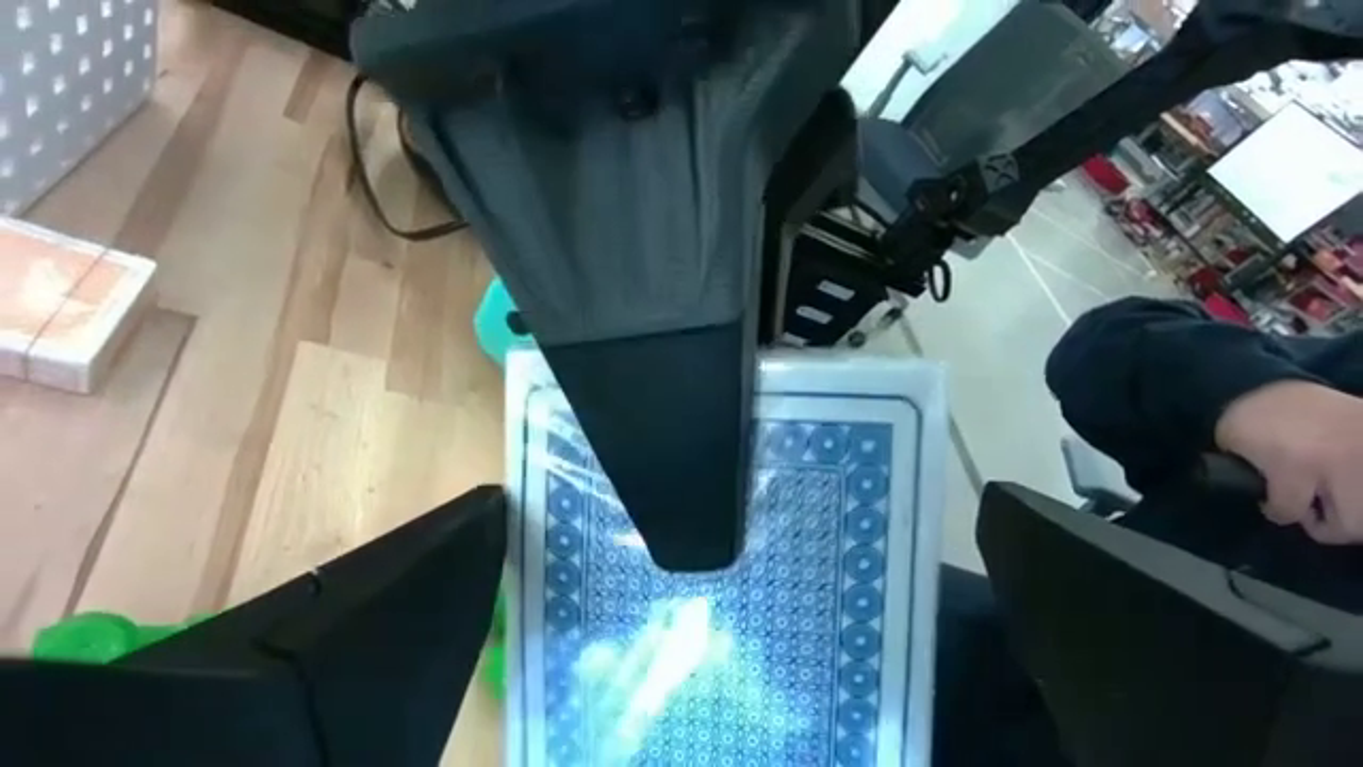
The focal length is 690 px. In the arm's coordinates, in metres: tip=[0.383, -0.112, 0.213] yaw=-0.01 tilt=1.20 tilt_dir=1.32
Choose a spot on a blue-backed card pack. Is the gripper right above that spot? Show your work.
Blue-backed card pack: at (750, 663)
Where the gripper would land: (751, 510)
Gap right in the image ~ 0.005 m
Gap up in the image ~ -0.020 m
Image right, in the arm's axes = (cos(yaw), sin(yaw)) = (cos(-0.01), sin(-0.01)) = (1.000, -0.010)
Image up, in the arm's axes = (-sin(yaw), cos(yaw)) = (0.010, 1.000)
Move = gap right * image right + gap up * image up = 0.005 * (1.000, -0.010) + (-0.020) * (0.010, 1.000) = (0.005, -0.020) m
Target = tip + move = (0.383, -0.112) + (0.005, -0.020) = (0.388, -0.132) m
Distance to move = sqrt(0.005**2 + (-0.020)**2) = 0.021 m
Lined up (within 0.02 m)? 0.021 >= 0.02, so no
